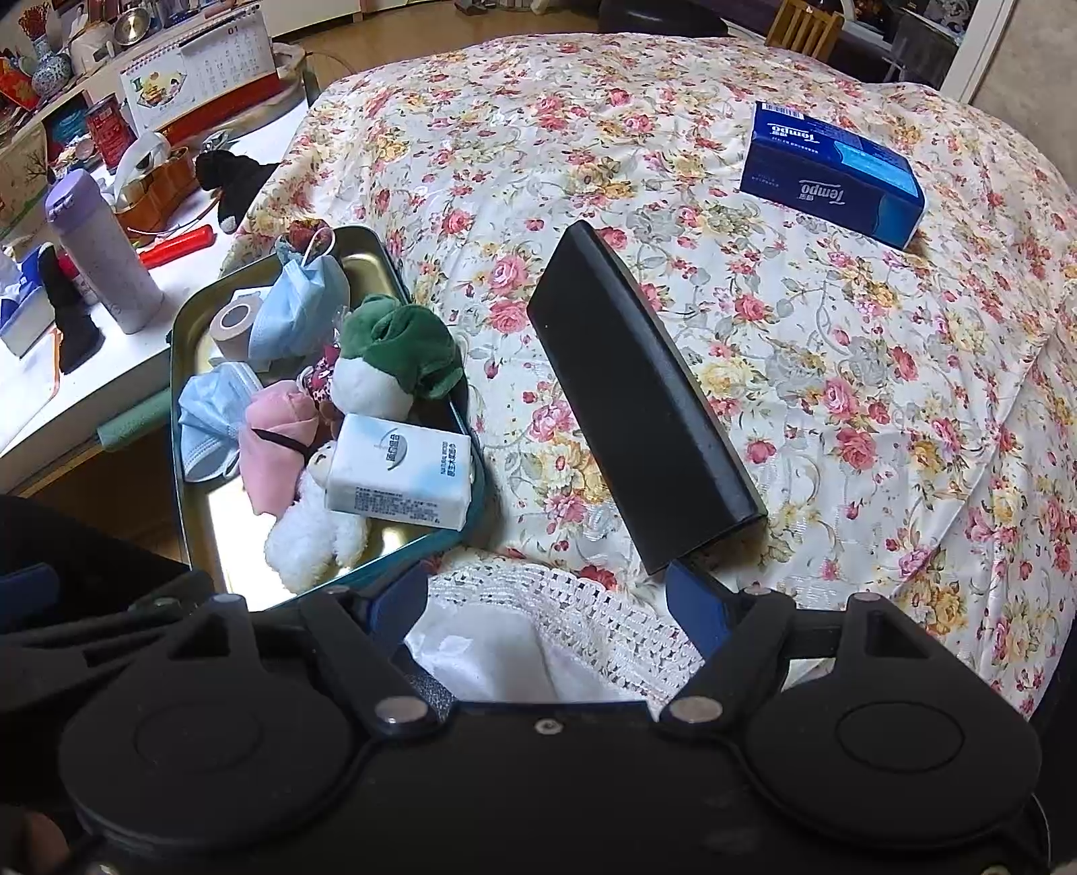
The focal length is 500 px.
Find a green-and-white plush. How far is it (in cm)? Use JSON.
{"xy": [398, 361], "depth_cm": 26.8}
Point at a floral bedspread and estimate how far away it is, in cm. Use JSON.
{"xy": [674, 202], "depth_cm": 33.0}
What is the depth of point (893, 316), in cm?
28.1
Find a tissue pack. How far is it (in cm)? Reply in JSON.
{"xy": [398, 478], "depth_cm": 23.4}
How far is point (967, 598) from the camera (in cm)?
19.7
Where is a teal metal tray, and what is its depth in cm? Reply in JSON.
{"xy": [177, 377], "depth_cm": 31.3}
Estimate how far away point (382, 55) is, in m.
1.39
